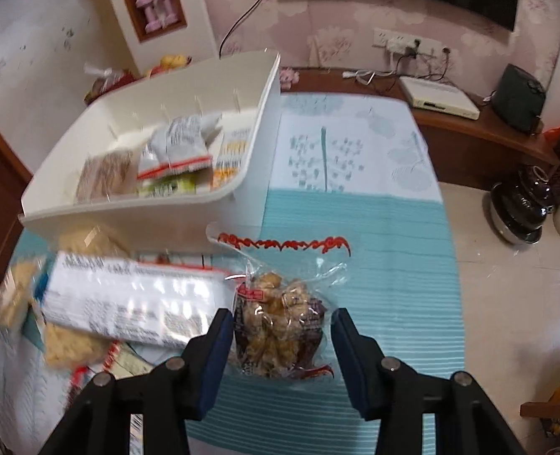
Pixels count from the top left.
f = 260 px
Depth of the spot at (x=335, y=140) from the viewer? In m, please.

roughly 0.282 metres

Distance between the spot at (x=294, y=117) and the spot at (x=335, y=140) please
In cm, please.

roughly 7.2 centimetres

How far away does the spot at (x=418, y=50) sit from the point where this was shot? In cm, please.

roughly 86.6 centimetres

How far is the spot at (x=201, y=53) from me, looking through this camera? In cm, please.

roughly 98.5 centimetres

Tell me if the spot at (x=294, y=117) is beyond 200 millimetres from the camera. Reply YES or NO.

YES

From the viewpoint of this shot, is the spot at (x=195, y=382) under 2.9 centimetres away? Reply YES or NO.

NO

